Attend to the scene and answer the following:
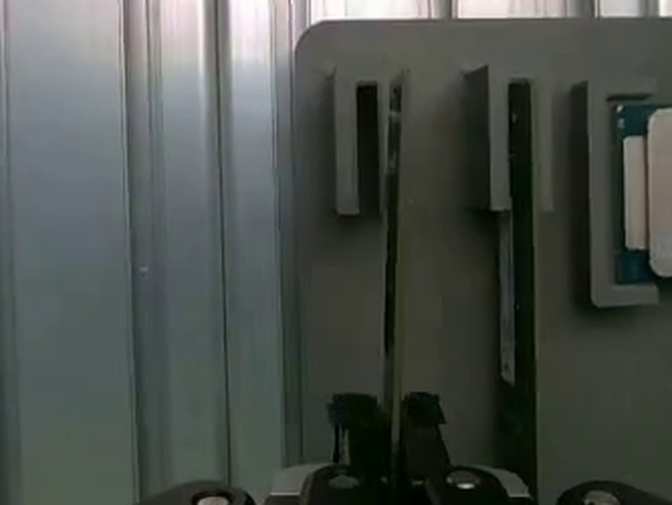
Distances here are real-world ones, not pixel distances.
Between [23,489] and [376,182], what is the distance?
12.3cm

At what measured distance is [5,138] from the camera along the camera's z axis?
0.208m

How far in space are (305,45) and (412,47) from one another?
0.028 m

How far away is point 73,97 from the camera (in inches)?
8.15

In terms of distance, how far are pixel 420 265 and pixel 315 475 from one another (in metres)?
0.100

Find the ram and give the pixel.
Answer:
[390, 229]

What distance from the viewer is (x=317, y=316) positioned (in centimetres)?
21.0

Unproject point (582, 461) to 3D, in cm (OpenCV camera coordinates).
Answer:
(6.5, 5.5, 21.6)

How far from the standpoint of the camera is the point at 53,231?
8.27 inches

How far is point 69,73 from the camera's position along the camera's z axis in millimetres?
206

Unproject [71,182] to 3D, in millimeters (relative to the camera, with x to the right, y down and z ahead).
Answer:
(-70, -19, 209)

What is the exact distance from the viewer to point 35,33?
205 millimetres

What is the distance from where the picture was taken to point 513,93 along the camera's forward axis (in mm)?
186

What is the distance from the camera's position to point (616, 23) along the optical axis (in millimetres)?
206

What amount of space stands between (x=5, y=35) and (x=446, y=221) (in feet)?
0.414
